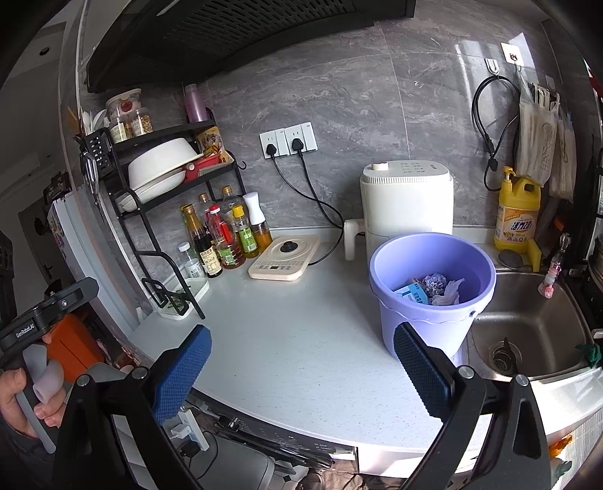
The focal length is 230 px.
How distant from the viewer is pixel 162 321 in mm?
580

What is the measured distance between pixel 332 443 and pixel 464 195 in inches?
27.24

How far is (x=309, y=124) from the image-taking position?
0.58 metres

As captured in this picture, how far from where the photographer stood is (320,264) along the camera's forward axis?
66.5 cm

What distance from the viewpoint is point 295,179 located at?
0.70 m

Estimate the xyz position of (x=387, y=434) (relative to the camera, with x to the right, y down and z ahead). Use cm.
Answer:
(12.2, 25.0, 24.3)

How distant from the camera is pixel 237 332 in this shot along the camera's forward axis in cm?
49.7

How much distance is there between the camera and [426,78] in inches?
15.40

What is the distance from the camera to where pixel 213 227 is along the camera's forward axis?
0.70m

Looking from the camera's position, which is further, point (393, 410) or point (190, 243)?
point (190, 243)

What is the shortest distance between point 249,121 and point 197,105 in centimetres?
19.2

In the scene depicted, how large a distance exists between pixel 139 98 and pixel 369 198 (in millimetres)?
655

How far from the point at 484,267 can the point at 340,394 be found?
0.30 metres

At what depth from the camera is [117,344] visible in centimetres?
117.0

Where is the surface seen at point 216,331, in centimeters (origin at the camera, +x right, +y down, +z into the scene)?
(-20.5, 17.6, 51.1)

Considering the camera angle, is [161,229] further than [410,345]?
Yes

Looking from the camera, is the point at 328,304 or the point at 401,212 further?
the point at 328,304

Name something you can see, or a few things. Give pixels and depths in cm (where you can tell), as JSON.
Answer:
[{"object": "lilac bucket", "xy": [433, 297], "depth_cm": 34.1}, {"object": "black rack", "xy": [164, 198], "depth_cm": 47.8}, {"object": "white air fryer", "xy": [407, 203], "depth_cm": 39.0}, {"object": "pale counter", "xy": [301, 339], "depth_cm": 44.4}, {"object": "yellow detergent bottle", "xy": [518, 215]}, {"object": "steel sink", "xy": [534, 328]}]
